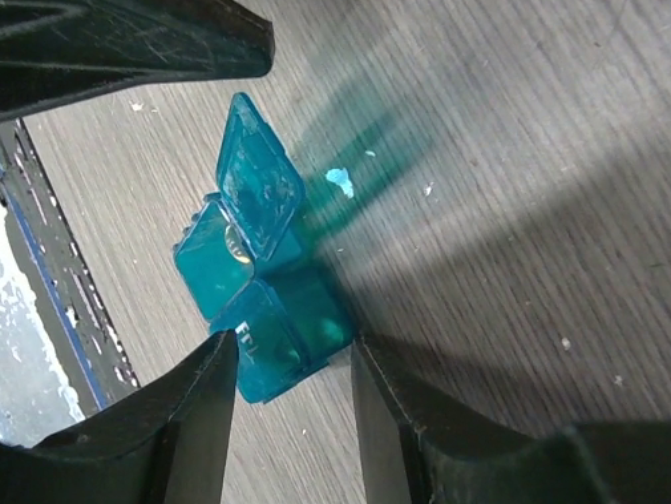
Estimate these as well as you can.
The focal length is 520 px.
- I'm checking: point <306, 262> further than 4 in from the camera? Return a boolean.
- true
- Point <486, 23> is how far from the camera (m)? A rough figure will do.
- 0.11 m
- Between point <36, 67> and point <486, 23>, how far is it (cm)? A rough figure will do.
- 9 cm
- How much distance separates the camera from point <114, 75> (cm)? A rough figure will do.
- 11 cm
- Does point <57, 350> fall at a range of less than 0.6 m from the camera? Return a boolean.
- true
